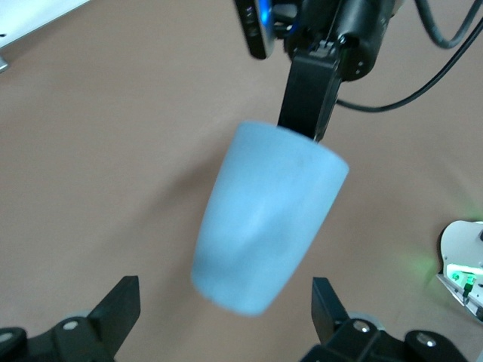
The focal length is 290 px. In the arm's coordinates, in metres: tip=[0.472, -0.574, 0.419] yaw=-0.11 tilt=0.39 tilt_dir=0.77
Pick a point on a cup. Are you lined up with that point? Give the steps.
Cup: pixel (264, 219)
Going straight down, the gripper lands at: (203, 276)
Error right in the image: about 0.047 m
Error up in the image: about 0.048 m
Image right, in the arm's axes = (cos(yaw), sin(yaw)) = (cos(-0.11), sin(-0.11)) = (0.994, -0.110)
Image up, in the arm's axes = (-sin(yaw), cos(yaw)) = (0.110, 0.994)
Move = error right * image right + error up * image up = 0.047 * (0.994, -0.110) + 0.048 * (0.110, 0.994) = (0.052, 0.043) m
Goal = tip + move = (0.472, -0.574) + (0.052, 0.043) = (0.524, -0.531) m
Length of the move = sqrt(0.052^2 + 0.043^2) = 0.067 m
Lined up (within 0.02 m)? 0.067 >= 0.02, so no
